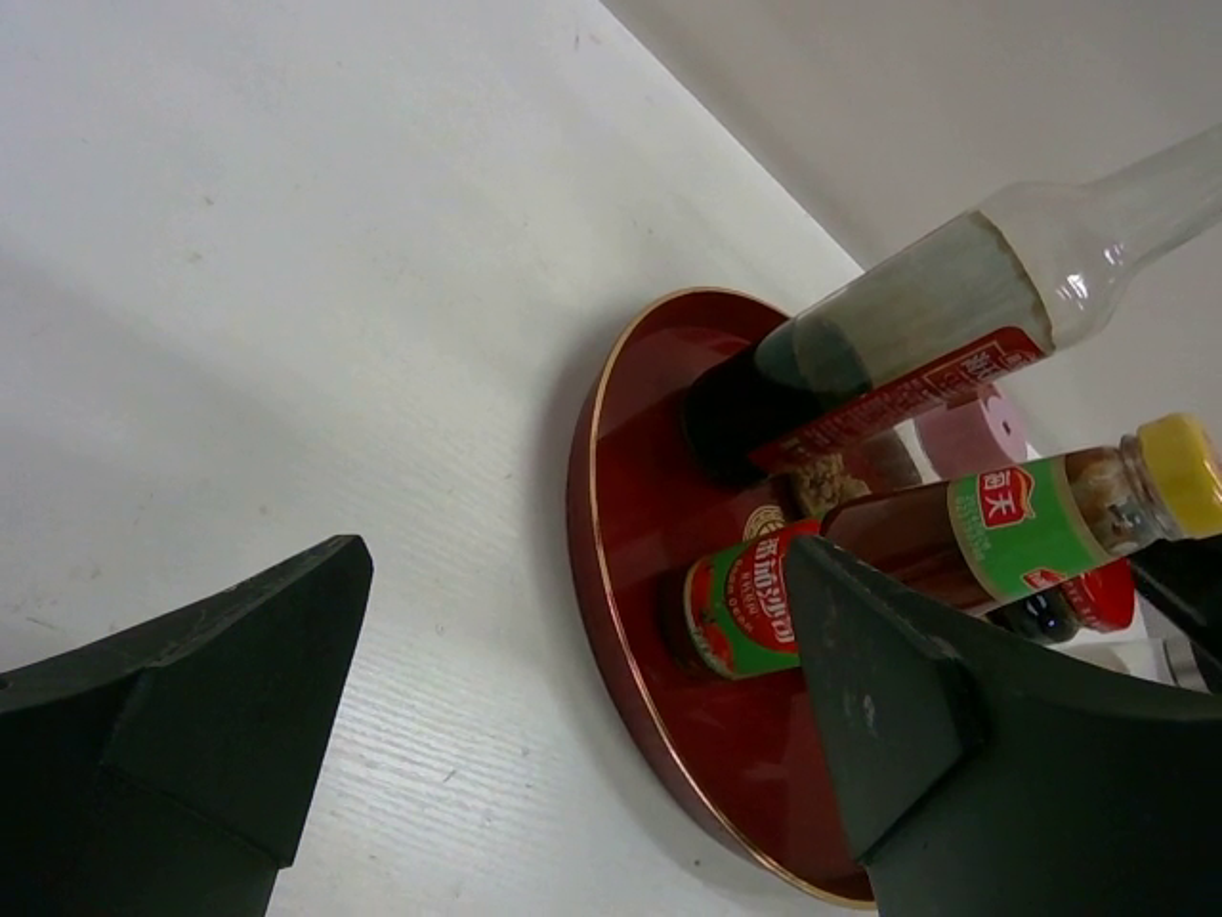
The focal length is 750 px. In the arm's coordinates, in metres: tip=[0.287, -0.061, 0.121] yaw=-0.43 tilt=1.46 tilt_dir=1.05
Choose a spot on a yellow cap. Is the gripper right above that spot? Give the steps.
Yellow cap: at (1177, 449)
Spot straight below the gripper: (339, 671)
Offset right in the image ≈ 0.134 m
Offset up in the image ≈ 0.041 m
Image right, in the arm's axes = (cos(yaw), sin(yaw)) = (cos(-0.43), sin(-0.43)) = (0.909, -0.417)
Image up, in the arm's axes = (-sin(yaw), cos(yaw)) = (0.417, 0.909)
Move = offset right · image right + offset up · image up = 0.134 · (0.909, -0.417) + 0.041 · (0.417, 0.909) = (0.139, -0.019) m
Goal = tip + move = (0.287, -0.061) + (0.139, -0.019) = (0.426, -0.080) m
Length of the move = √(0.139² + (-0.019)²) = 0.140 m
Lined up (within 0.02 m)? 0.140 ≥ 0.02, so no
